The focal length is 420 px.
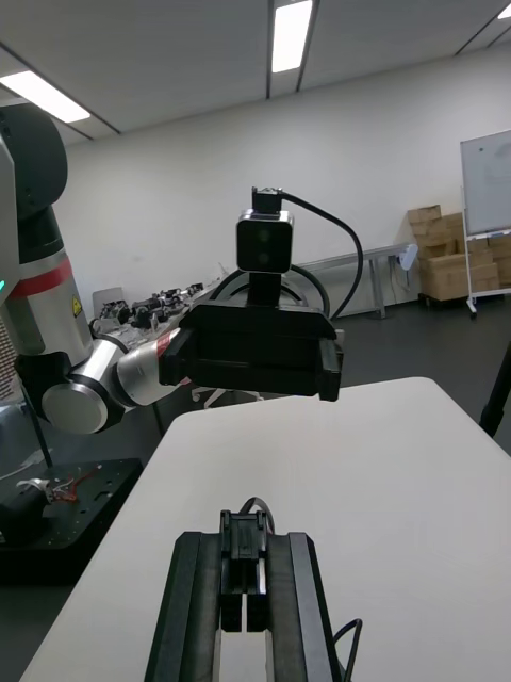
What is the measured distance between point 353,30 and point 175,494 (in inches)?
170.00

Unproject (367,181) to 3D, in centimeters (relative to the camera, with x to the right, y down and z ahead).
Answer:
(139.3, -189.2, 491.2)

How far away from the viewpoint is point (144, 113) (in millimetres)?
4716

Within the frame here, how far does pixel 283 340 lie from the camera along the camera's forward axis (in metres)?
0.315

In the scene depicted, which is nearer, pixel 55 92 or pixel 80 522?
pixel 80 522

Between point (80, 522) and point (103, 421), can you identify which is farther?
point (80, 522)

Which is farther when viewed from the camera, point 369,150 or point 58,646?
point 369,150

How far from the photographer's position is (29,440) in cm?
334.3

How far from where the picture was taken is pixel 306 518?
26.63 inches

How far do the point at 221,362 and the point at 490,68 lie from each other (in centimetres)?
577.0

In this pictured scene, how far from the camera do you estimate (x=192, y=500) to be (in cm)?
79.5

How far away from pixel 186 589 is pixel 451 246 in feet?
17.514

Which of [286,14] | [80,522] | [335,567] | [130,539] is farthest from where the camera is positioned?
[286,14]

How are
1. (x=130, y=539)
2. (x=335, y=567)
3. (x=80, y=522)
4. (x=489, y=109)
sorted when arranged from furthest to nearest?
(x=489, y=109) → (x=80, y=522) → (x=130, y=539) → (x=335, y=567)

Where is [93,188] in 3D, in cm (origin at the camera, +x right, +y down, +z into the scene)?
(-199.1, -196.2, 529.8)

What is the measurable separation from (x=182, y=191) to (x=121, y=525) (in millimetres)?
4987

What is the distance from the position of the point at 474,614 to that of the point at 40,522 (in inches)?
74.67

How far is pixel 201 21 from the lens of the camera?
3.159 meters

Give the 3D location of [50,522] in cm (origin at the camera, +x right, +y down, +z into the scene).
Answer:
(-88.2, 80.1, 184.0)

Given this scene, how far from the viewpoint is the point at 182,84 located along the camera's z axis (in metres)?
4.159

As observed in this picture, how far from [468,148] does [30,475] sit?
4700mm

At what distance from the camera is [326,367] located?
25.5cm

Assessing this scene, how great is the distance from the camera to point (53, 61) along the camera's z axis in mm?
3368
